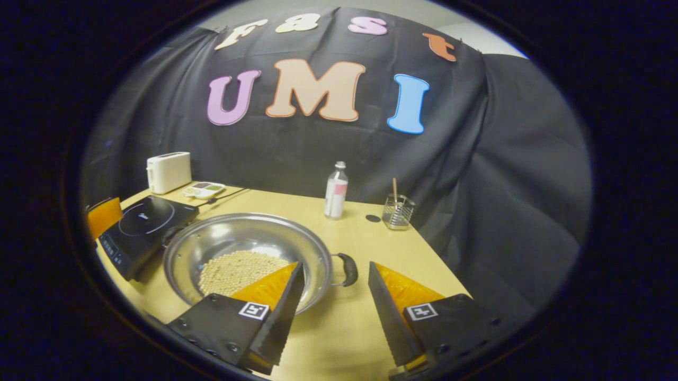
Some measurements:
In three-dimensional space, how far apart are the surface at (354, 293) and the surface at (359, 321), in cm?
6.8
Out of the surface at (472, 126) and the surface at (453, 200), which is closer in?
surface at (472, 126)
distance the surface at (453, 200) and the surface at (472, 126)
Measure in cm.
43.3
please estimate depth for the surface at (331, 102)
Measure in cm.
54.6
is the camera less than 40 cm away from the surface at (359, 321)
yes
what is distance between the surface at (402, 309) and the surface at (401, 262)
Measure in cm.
33.8
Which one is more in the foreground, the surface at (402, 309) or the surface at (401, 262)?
surface at (402, 309)
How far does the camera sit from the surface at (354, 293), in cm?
25.8
